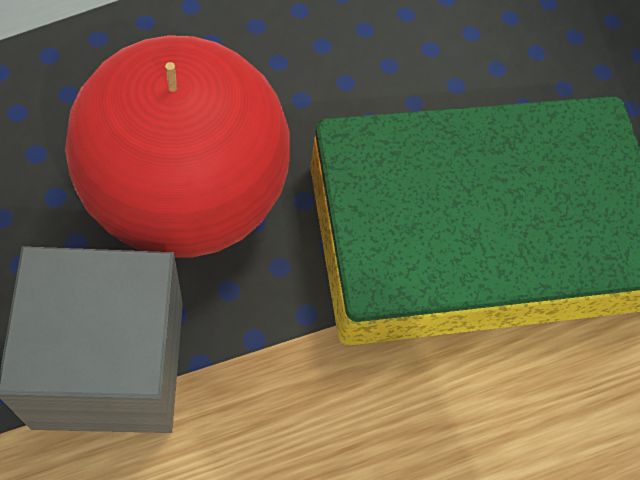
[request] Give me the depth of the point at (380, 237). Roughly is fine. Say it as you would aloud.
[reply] Ten inches.
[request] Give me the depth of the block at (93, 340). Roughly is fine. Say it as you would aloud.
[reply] Nine inches.
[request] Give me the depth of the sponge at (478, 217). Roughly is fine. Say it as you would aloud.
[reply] Eleven inches.
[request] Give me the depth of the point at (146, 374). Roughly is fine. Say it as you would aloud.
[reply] Nine inches.
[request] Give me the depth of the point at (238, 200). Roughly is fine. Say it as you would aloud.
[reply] Ten inches.
